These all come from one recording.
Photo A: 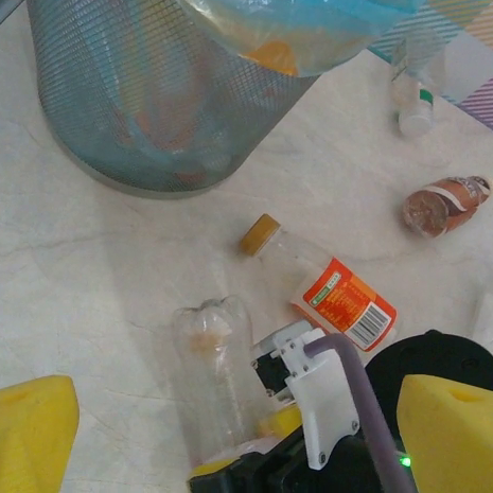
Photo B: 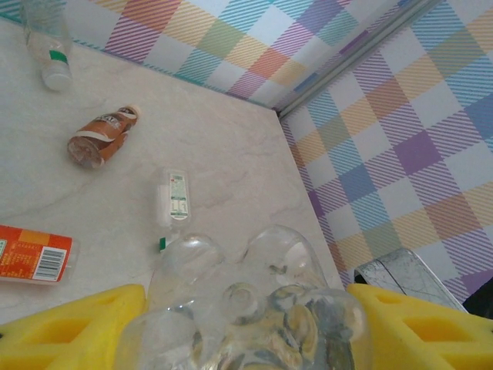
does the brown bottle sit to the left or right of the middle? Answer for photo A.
Right.
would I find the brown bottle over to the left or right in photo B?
Left.
